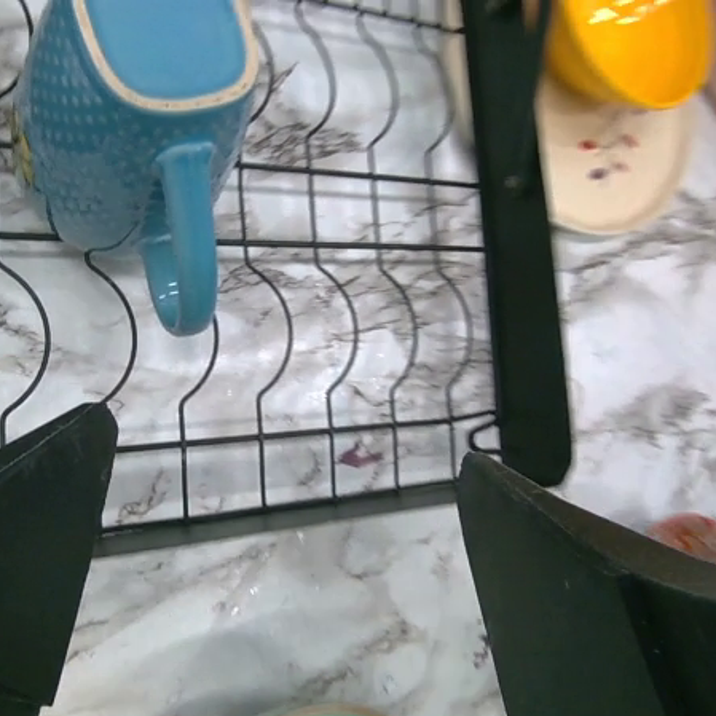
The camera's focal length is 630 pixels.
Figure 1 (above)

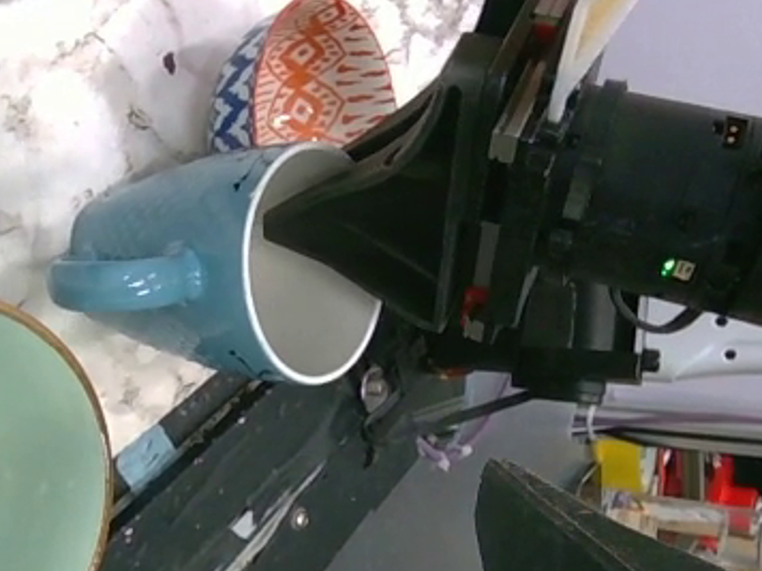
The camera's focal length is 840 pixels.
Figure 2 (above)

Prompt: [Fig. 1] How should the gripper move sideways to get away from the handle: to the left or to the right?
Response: right

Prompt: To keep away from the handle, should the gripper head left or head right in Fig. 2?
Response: right

